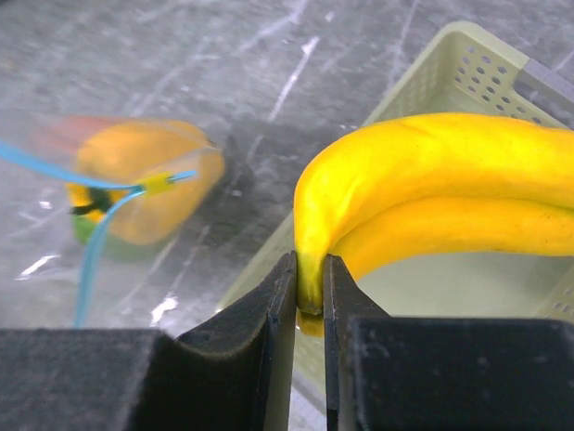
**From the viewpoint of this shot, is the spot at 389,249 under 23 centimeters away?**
yes

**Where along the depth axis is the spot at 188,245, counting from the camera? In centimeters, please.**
Roughly 40.9 centimeters from the viewpoint.

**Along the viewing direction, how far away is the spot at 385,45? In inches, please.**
Approximately 15.1 inches.

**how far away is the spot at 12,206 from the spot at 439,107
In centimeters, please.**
About 46.2 centimeters apart.

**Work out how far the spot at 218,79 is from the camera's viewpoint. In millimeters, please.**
It's about 424 millimeters away.

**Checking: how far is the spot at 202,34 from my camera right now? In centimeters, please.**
43.5 centimeters.

